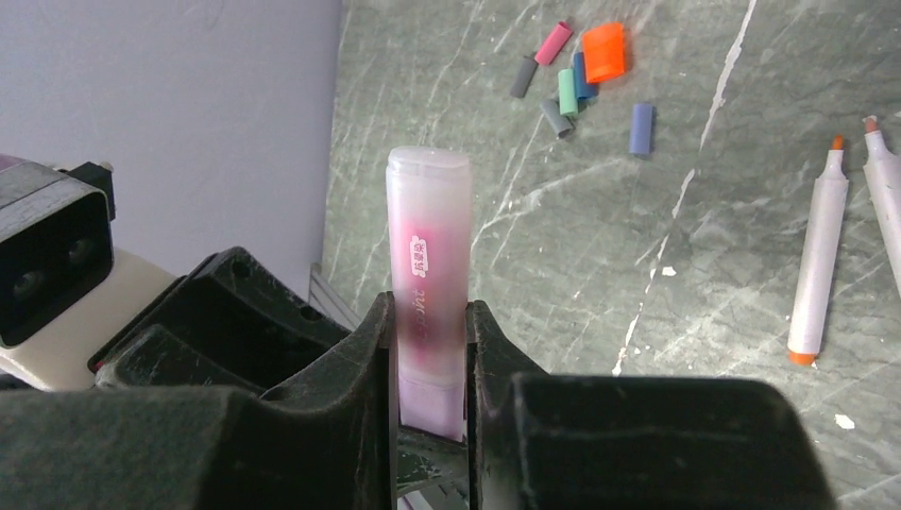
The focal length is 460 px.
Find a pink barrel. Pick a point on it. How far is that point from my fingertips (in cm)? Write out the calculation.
Where the fingertips would meet: at (440, 310), depth: about 14.9 cm
Pink barrel: at (428, 244), depth: about 12.5 cm
Forward = object depth - fingertip depth = 12.5 - 14.9 = -2.4 cm
Right of the fingertips: about -0.2 cm
Down from the fingertips: about -2.1 cm
Total distance = sqrt(forward^2 + right^2 + down^2) = sqrt((-2.4)^2 + (-0.2)^2 + (-2.1)^2) = 3.2 cm
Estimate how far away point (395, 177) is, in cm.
12.0
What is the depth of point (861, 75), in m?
0.21
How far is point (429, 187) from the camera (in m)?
0.12
